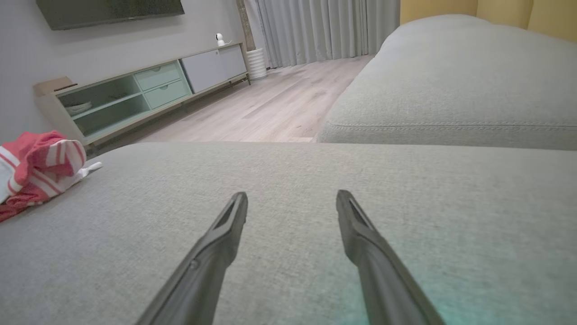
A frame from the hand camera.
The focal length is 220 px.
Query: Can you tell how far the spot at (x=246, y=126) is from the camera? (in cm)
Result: 153 cm
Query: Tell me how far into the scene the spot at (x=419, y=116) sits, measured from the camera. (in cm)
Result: 34 cm
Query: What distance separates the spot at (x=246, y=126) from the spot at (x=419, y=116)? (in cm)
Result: 131 cm
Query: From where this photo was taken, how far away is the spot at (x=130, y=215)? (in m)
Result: 0.19 m
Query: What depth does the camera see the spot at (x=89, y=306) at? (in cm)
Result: 12 cm
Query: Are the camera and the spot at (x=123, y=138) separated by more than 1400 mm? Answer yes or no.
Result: yes
